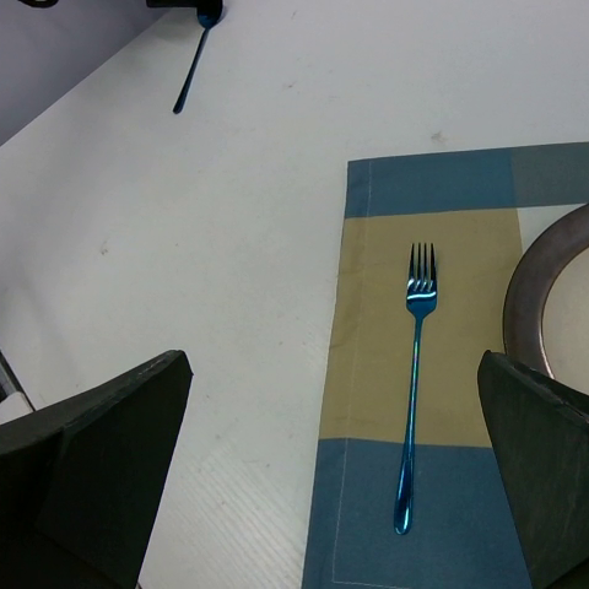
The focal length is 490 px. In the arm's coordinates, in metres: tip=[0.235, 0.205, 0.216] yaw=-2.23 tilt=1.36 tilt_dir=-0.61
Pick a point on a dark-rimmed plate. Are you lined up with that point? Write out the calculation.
Dark-rimmed plate: at (528, 307)
Where the gripper would land if lowered straight down: (404, 469)
Error right in the picture ≈ 0.097 m
Error up in the picture ≈ 0.103 m
Picture right, in the arm's axes = (cos(yaw), sin(yaw)) = (cos(-2.23), sin(-2.23)) = (-0.612, -0.790)
Picture up, in the arm's axes = (-sin(yaw), cos(yaw)) = (0.790, -0.612)
Move = error right · picture right + error up · picture up = 0.097 · (-0.612, -0.790) + 0.103 · (0.790, -0.612) = (0.022, -0.140) m
New position = tip + move = (0.235, 0.205) + (0.022, -0.140) = (0.257, 0.065) m
Distance to move = √(0.022² + (-0.140)²) = 0.142 m
Lined up (within 0.02 m)? 0.142 ≥ 0.02, so no
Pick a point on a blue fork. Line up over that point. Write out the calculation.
Blue fork: at (412, 381)
Where the gripper would land if lowered straight down: (404, 469)
Error right in the picture ≈ 0.011 m
Error up in the picture ≈ 0.061 m
Picture right, in the arm's axes = (cos(yaw), sin(yaw)) = (cos(-2.23), sin(-2.23)) = (-0.612, -0.790)
Picture up, in the arm's axes = (-sin(yaw), cos(yaw)) = (0.790, -0.612)
Move = error right · picture right + error up · picture up = 0.011 · (-0.612, -0.790) + 0.061 · (0.790, -0.612) = (0.041, -0.046) m
New position = tip + move = (0.235, 0.205) + (0.041, -0.046) = (0.276, 0.159) m
Distance to move = √(0.041² + (-0.046)²) = 0.062 m
Lined up to begin with (within 0.02 m)? 0.062 ≥ 0.02, so no
